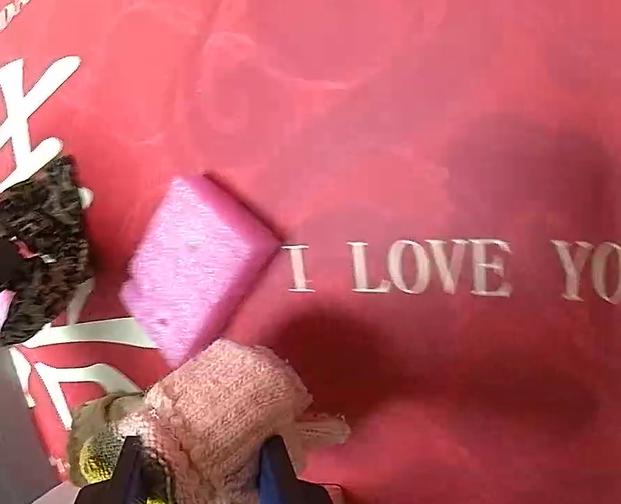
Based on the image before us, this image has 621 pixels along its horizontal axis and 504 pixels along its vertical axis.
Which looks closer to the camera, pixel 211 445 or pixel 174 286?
pixel 211 445

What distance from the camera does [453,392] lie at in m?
0.15

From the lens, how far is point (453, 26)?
122mm

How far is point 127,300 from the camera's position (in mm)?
182

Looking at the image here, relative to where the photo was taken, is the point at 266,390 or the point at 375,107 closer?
the point at 266,390

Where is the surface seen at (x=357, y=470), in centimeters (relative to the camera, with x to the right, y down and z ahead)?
(2.4, 9.2, 16.9)

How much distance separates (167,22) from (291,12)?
0.201 ft

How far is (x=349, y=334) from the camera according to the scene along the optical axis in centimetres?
16.1

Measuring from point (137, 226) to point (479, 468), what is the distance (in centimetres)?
18.9

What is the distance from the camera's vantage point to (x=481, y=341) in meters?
0.14

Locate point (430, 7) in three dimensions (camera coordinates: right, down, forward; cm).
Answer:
(4.5, -8.3, 12.4)

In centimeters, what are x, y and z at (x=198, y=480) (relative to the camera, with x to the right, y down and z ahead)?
(-2.7, 5.7, 9.4)

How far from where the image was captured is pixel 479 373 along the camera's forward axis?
0.14 metres

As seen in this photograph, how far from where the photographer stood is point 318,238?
0.16m

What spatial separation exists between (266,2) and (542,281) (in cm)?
13.6

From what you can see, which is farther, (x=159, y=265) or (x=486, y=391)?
(x=159, y=265)

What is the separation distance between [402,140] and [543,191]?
4.9 cm

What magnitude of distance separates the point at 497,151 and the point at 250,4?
4.08 inches

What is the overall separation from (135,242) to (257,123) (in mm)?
91

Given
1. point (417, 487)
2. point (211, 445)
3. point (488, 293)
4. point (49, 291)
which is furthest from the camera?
point (49, 291)

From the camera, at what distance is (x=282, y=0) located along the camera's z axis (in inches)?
5.69

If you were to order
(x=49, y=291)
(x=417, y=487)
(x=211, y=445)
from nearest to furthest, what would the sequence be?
1. (x=211, y=445)
2. (x=417, y=487)
3. (x=49, y=291)

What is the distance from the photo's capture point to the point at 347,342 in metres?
0.16
